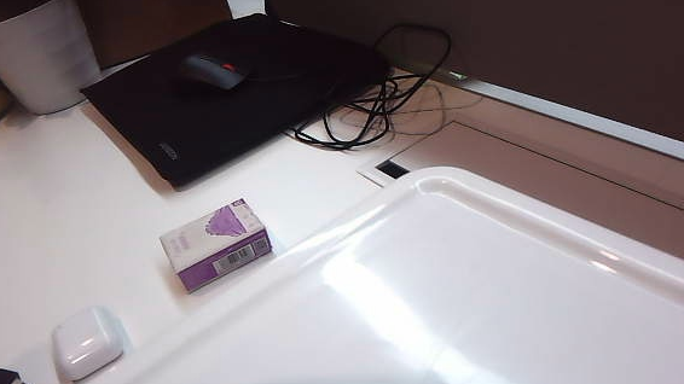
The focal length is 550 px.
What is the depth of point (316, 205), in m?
0.47
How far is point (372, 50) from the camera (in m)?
0.61
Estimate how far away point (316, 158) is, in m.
0.52
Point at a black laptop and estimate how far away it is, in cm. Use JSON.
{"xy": [232, 102], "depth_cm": 60.5}
